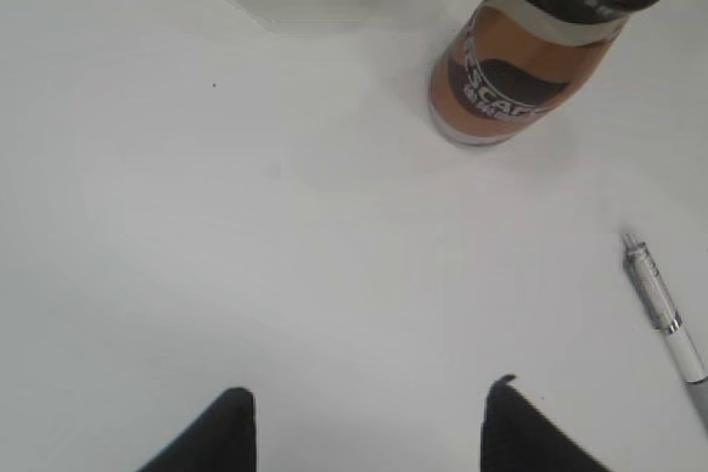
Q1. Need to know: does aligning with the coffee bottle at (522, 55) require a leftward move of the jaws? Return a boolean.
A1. false

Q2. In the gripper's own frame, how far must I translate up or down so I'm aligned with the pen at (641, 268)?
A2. down 4.7 cm

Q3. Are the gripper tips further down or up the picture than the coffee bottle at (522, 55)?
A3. down

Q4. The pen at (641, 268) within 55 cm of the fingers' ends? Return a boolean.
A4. true

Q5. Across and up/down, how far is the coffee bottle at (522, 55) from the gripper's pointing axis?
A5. right 6.2 cm / up 6.7 cm

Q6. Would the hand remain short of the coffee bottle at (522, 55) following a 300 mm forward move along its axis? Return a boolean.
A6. false

